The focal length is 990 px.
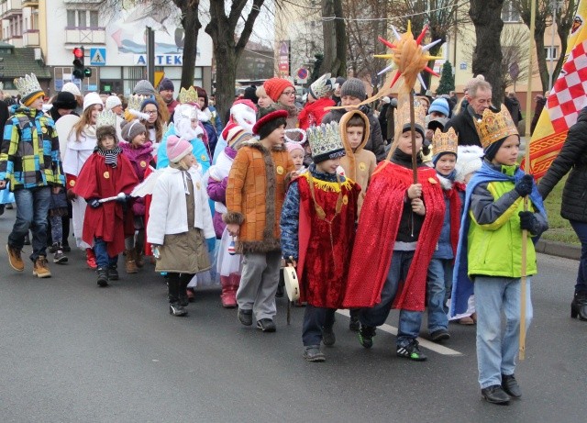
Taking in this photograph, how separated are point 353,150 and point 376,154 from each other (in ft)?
6.13

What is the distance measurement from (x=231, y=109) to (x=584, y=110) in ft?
11.3

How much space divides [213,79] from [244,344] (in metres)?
65.1

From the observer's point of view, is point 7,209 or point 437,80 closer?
point 7,209

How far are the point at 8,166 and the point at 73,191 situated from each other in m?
0.76

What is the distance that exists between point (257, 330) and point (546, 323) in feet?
8.22

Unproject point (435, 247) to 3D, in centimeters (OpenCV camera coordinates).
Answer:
(105, 27, 734)

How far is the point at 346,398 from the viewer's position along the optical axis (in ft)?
21.0

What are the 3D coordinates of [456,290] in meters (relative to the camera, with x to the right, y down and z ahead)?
(1.09, 0.53, 6.63)

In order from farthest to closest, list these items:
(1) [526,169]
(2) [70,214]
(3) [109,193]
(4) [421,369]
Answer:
(2) [70,214] → (3) [109,193] → (4) [421,369] → (1) [526,169]

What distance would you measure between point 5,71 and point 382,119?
2110 inches

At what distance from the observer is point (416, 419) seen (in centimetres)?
594

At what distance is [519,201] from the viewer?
6008 millimetres

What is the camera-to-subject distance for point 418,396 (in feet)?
21.0

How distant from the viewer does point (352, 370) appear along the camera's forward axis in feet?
23.4

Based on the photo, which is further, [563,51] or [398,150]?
[563,51]

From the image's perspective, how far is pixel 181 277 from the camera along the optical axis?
9.19 metres

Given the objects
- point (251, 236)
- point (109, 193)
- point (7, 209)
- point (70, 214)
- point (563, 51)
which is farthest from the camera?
point (563, 51)

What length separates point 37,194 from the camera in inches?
439

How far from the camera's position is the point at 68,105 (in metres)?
13.3

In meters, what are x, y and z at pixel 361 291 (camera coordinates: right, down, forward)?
(0.50, 0.58, 7.19)

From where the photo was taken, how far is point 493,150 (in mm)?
6203
